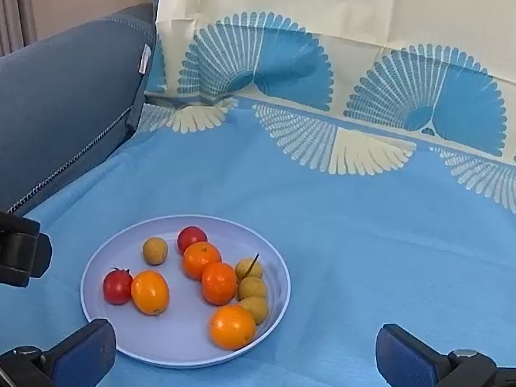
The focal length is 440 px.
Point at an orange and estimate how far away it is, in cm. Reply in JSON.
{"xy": [233, 326], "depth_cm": 35.2}
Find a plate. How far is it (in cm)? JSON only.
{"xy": [174, 339], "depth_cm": 36.7}
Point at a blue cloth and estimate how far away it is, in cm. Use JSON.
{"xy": [403, 246], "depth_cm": 47.7}
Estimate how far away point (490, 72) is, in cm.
58.6
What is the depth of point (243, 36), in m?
0.66
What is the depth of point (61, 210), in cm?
48.4
